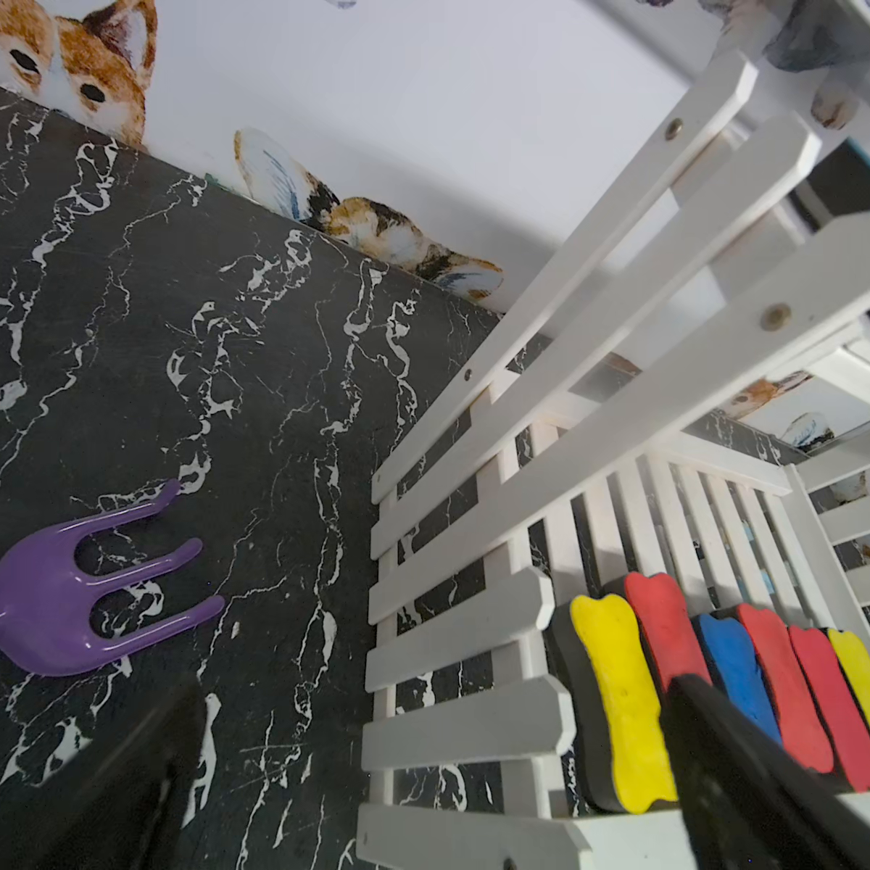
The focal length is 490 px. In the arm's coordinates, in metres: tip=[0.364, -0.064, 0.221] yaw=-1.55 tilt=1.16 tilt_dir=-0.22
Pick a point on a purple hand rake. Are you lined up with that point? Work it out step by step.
Purple hand rake: pixel (87, 594)
Spot straight below the gripper: (236, 763)
Error right in the picture: about -0.089 m
Error up in the picture: about 0.064 m
Picture right, in the arm's axes = (cos(yaw), sin(yaw)) = (cos(-1.55), sin(-1.55)) = (0.021, -1.000)
Picture up, in the arm's axes = (-sin(yaw), cos(yaw)) = (1.000, 0.021)
Move = error right * picture right + error up * picture up = -0.089 * (0.021, -1.000) + 0.064 * (1.000, 0.021) = (0.062, 0.090) m
Goal = tip + move = (0.364, -0.064) + (0.062, 0.090) = (0.426, 0.026) m
Length of the move = sqrt(0.062^2 + 0.090^2) = 0.109 m
Lined up (within 0.02 m)? 0.109 >= 0.02, so no
